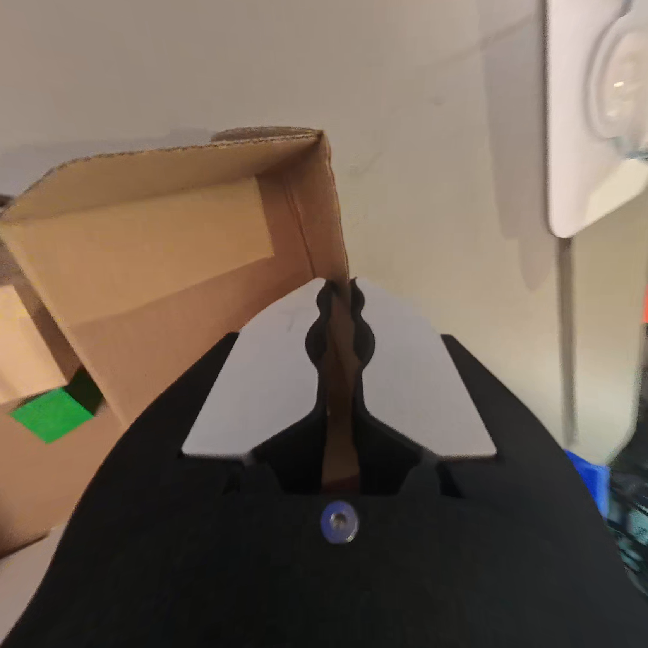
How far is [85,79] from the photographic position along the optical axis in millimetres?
124

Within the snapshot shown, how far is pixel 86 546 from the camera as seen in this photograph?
2.15 inches

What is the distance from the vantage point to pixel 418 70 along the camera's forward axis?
173 millimetres

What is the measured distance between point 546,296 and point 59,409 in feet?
1.227

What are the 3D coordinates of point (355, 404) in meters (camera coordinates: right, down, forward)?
(0.008, 0.019, 0.075)

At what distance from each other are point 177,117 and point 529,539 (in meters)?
0.184

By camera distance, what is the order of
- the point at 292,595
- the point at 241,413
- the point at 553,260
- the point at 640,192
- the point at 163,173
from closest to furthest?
the point at 292,595, the point at 241,413, the point at 163,173, the point at 553,260, the point at 640,192

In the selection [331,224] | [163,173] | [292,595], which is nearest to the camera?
[292,595]

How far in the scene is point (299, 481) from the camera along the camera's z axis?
0.362 feet

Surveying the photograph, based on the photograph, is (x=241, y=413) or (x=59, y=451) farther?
(x=59, y=451)

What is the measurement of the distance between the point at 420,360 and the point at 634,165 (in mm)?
381

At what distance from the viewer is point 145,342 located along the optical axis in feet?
0.407

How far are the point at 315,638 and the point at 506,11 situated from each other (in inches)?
11.91

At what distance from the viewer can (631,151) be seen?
264 mm

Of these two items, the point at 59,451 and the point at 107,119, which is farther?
the point at 59,451

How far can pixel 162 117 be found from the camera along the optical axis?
5.40 inches

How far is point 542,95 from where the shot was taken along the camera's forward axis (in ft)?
0.703

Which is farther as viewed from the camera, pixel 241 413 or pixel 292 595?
pixel 241 413

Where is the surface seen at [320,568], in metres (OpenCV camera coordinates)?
(0.000, 0.034, 0.047)

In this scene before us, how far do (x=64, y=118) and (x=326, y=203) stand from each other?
11.1 centimetres

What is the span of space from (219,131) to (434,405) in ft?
0.504

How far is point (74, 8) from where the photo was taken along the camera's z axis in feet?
0.381

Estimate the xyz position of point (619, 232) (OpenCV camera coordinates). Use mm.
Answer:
(325, -101, 314)
